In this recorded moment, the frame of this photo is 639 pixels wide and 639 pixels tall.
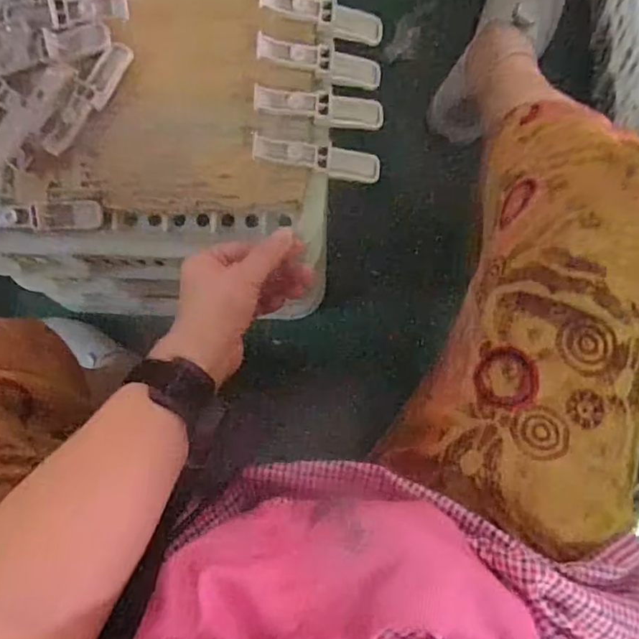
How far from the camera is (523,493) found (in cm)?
35.7

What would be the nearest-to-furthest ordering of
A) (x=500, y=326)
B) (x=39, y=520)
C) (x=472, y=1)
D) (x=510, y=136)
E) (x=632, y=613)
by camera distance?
(x=39, y=520), (x=632, y=613), (x=500, y=326), (x=510, y=136), (x=472, y=1)

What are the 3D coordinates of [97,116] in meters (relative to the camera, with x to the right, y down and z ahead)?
(-0.171, -0.153, 0.442)

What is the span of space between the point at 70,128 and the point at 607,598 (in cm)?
48.0

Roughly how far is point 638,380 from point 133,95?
0.411m

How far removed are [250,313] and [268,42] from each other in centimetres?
20.3

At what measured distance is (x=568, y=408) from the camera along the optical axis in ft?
1.163

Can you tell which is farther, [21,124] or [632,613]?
[21,124]

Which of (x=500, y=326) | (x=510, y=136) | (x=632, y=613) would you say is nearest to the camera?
(x=632, y=613)

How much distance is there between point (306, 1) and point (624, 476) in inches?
15.92

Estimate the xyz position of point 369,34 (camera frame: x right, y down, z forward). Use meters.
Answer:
(0.038, -0.224, 0.483)

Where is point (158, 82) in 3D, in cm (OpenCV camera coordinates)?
(-12.8, -18.4, 46.1)

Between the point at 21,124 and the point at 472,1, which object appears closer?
the point at 21,124

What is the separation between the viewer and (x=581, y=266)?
361 millimetres

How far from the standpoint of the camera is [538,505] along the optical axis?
354 millimetres

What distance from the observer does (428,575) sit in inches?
11.03

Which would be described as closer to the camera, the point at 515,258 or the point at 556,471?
the point at 556,471

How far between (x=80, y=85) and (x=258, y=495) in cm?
33.4

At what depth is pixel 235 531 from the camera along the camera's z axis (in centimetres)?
34.3

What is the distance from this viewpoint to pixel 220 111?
1.544 ft

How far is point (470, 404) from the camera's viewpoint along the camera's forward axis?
1.279 ft

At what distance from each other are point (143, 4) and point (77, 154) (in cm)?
12.8

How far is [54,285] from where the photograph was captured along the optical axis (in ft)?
1.985
